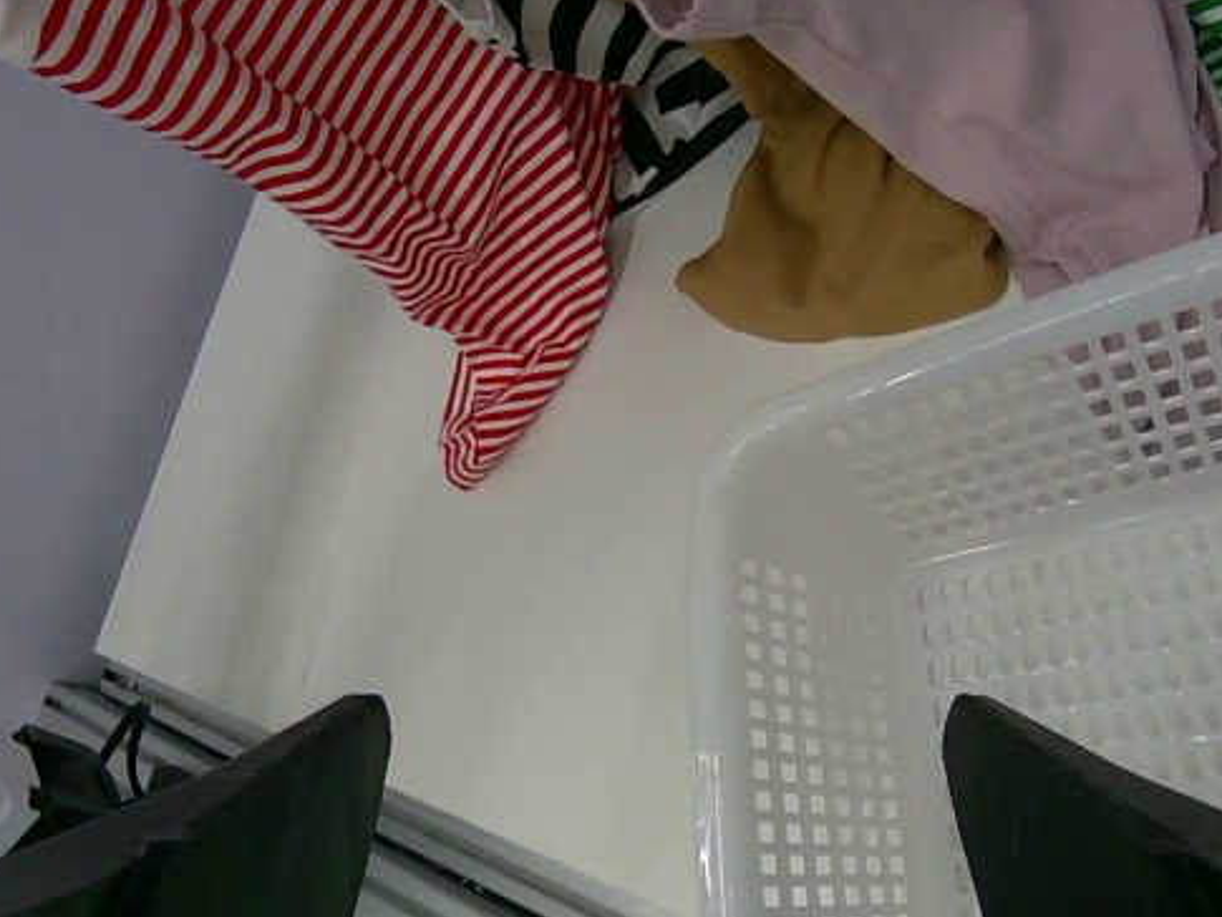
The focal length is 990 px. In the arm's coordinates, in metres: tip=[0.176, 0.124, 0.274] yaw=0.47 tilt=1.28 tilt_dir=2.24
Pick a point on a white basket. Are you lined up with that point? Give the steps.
White basket: at (1155, 510)
Spot straight below the gripper: (1075, 839)
Gap right in the picture ≈ 0.046 m
Gap up in the picture ≈ 0.115 m
Picture right, in the arm's axes = (cos(yaw), sin(yaw)) = (cos(0.47), sin(0.47)) = (0.892, 0.453)
Picture up, in the arm's axes = (-sin(yaw), cos(yaw)) = (-0.453, 0.892)
Move = gap right · picture right + gap up · picture up = 0.046 · (0.892, 0.453) + 0.115 · (-0.453, 0.892) = (-0.011, 0.123) m
Goal = tip + move = (0.176, 0.124) + (-0.011, 0.123) = (0.165, 0.247) m
Length of the move = √((-0.011)² + 0.123²) = 0.123 m
Lined up (within 0.02 m)? 0.123 ≥ 0.02, so no
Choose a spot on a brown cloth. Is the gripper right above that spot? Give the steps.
Brown cloth: at (835, 245)
Spot straight below the gripper: (1075, 839)
Gap right in the picture ≈ -0.061 m
Gap up in the picture ≈ 0.264 m
Picture right, in the arm's axes = (cos(yaw), sin(yaw)) = (cos(0.47), sin(0.47)) = (0.892, 0.453)
Picture up, in the arm's axes = (-sin(yaw), cos(yaw)) = (-0.453, 0.892)
Move = gap right · picture right + gap up · picture up = -0.061 · (0.892, 0.453) + 0.264 · (-0.453, 0.892) = (-0.174, 0.208) m
Goal = tip + move = (0.176, 0.124) + (-0.174, 0.208) = (0.002, 0.332) m
Length of the move = √((-0.174)² + 0.208²) = 0.271 m
Lined up (within 0.02 m)? 0.271 ≥ 0.02, so no
